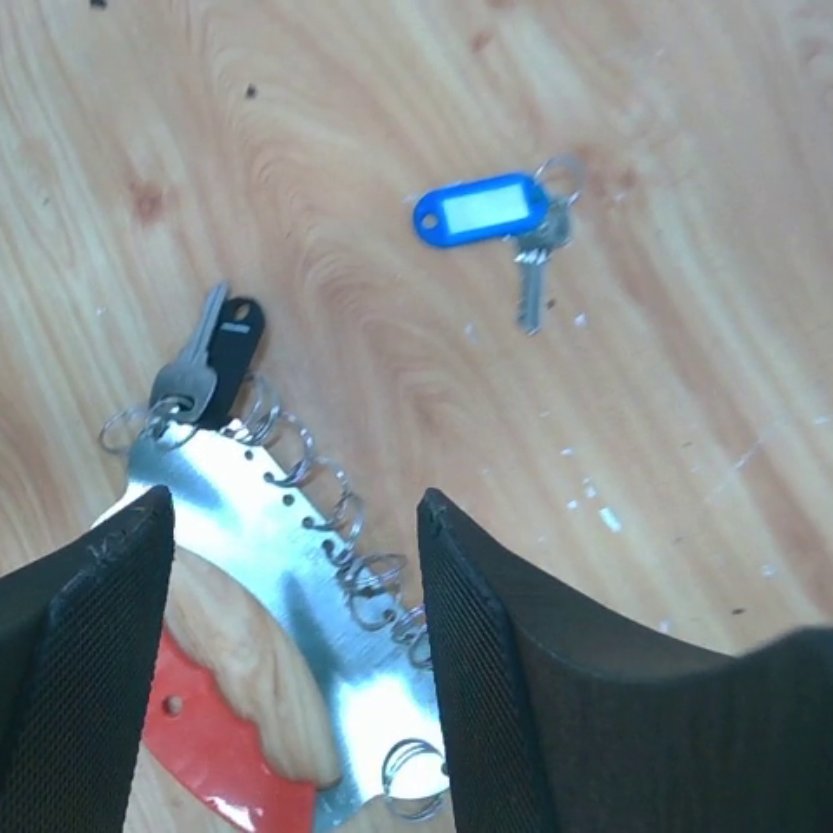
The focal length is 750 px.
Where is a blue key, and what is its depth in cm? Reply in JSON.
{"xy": [485, 209], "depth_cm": 26.8}
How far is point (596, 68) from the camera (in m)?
0.28
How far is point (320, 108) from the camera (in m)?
0.28
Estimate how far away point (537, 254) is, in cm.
26.9
